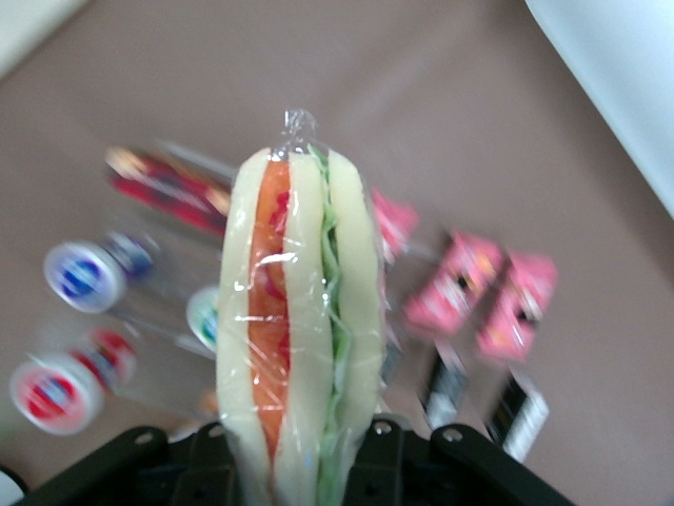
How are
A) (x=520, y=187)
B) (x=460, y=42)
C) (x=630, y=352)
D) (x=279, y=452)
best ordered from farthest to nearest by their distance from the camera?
(x=630, y=352), (x=520, y=187), (x=460, y=42), (x=279, y=452)

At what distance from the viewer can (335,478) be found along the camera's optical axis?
0.342ft

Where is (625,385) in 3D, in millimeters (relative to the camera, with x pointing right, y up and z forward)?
(402, -187, 571)

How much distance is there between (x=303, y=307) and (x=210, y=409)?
405mm

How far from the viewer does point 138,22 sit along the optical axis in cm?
48.2

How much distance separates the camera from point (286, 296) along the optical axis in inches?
4.54

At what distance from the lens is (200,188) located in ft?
1.344

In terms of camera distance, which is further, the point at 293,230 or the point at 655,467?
the point at 655,467

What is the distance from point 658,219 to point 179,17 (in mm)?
658

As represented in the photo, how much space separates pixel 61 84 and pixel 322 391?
0.569m

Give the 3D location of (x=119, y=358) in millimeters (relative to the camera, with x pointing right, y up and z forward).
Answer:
(-207, -98, 376)

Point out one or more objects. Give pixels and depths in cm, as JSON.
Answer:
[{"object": "sandwich", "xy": [298, 327], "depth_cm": 11.3}]

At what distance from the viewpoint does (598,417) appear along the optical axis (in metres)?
0.580

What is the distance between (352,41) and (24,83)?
40.5 cm

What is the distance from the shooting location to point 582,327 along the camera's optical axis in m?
0.554

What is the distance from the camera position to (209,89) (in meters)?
0.496

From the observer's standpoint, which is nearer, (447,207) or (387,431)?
(387,431)

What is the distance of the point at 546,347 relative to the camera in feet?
1.835
